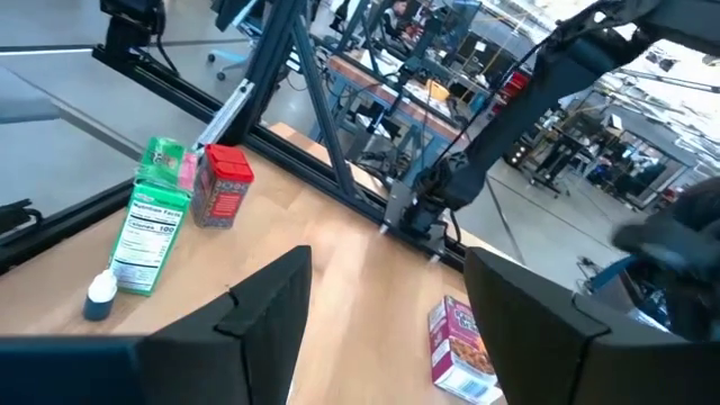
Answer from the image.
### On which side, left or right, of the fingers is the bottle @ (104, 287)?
Left, no doubt.

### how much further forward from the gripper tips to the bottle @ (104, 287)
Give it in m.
0.142 m more.

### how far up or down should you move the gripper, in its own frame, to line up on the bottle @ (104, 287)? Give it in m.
You'd move 0.106 m down.

